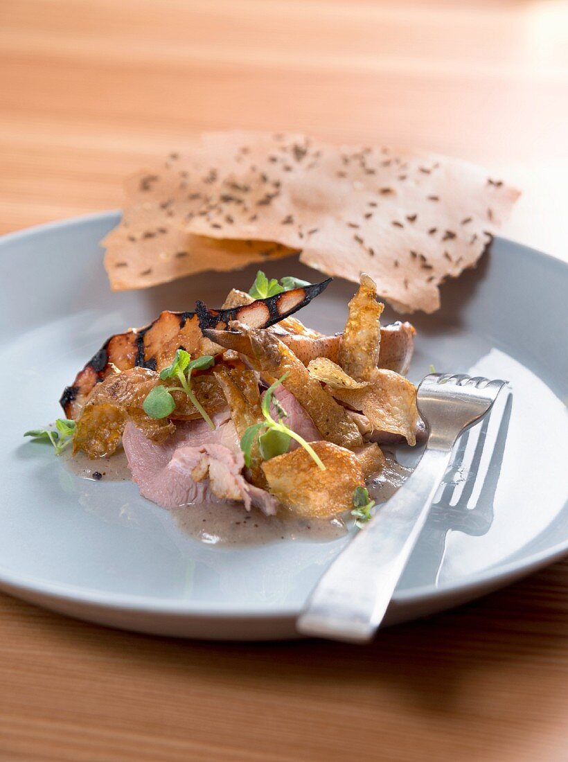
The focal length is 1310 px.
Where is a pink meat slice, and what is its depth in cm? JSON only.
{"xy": [193, 466], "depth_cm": 50.8}
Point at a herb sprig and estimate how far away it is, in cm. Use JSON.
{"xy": [273, 432], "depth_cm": 50.3}
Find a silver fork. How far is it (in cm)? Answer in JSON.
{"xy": [397, 517], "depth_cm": 45.6}
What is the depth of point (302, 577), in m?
0.462
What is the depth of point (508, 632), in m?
0.450
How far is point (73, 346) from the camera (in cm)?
63.9
